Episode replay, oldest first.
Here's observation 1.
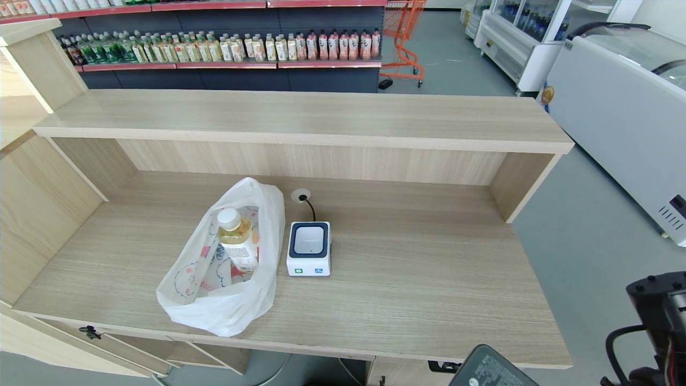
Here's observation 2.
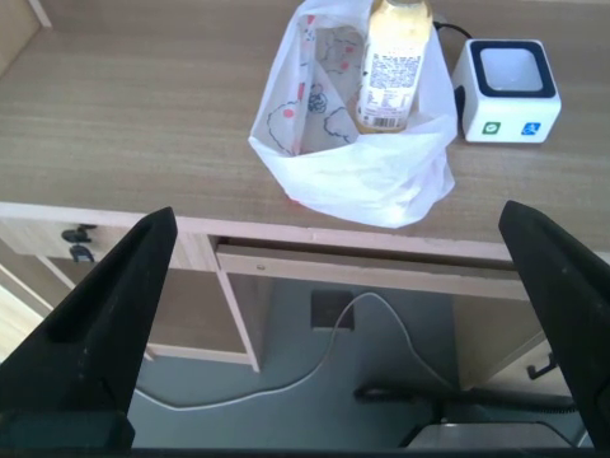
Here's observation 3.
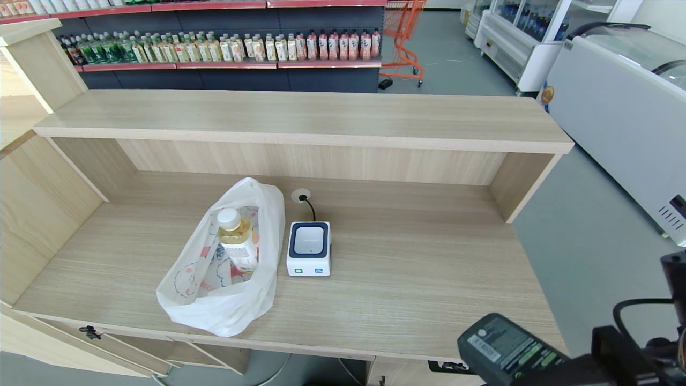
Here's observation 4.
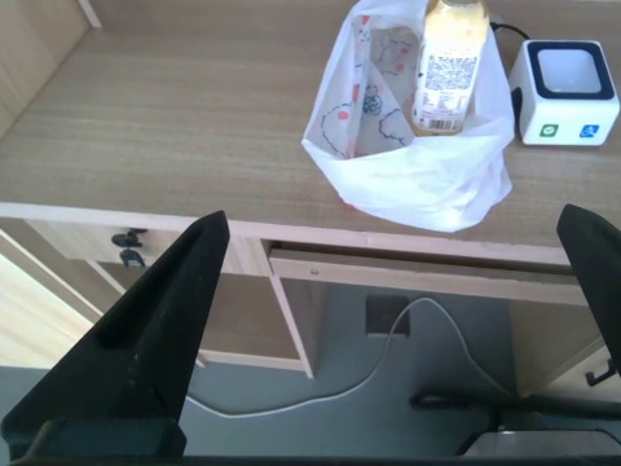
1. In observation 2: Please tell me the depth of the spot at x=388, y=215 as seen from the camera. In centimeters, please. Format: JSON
{"estimate_cm": 38.6}
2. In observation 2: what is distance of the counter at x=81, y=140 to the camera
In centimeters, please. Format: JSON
{"estimate_cm": 47.6}
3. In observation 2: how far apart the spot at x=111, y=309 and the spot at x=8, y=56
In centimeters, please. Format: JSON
{"estimate_cm": 63.1}
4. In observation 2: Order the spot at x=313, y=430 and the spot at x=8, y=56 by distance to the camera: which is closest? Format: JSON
{"estimate": "spot at x=8, y=56"}
